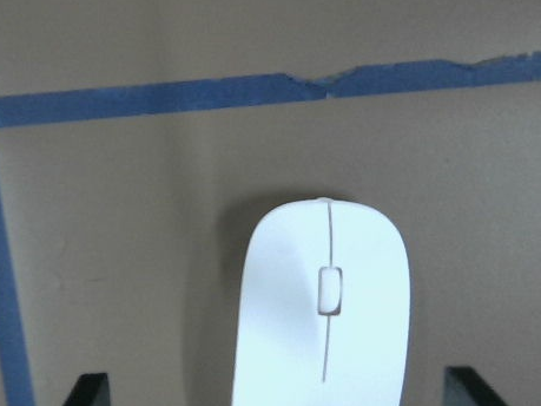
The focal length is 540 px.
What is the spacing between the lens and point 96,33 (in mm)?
165

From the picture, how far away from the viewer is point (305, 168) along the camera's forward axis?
0.611ft

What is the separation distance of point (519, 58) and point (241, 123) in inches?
3.77

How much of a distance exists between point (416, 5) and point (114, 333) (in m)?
0.151

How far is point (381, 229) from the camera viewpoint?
0.597 feet

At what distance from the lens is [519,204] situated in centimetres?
20.0

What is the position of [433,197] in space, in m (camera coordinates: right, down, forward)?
(0.057, -0.002, 0.195)

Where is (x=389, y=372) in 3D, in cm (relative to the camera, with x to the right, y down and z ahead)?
(4.0, 5.8, 19.1)

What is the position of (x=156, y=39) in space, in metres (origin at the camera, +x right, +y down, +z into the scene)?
(-0.036, -0.052, 0.168)

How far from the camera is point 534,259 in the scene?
0.680 ft

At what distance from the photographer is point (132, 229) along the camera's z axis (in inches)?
7.23

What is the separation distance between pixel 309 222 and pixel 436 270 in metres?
0.057

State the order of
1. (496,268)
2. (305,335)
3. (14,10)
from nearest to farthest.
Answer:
(14,10) → (305,335) → (496,268)

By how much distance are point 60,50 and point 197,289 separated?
0.302 ft

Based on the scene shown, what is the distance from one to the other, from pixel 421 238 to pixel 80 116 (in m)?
0.125

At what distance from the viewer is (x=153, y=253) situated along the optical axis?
187mm

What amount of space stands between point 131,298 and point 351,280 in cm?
7.6

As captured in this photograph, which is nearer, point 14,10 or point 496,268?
point 14,10

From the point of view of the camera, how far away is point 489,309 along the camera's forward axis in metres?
0.210

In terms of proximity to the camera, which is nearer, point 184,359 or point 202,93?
point 202,93

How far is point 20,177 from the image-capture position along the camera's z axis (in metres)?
0.174

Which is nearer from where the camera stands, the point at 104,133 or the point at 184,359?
the point at 104,133

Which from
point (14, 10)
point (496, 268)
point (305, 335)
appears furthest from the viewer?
point (496, 268)
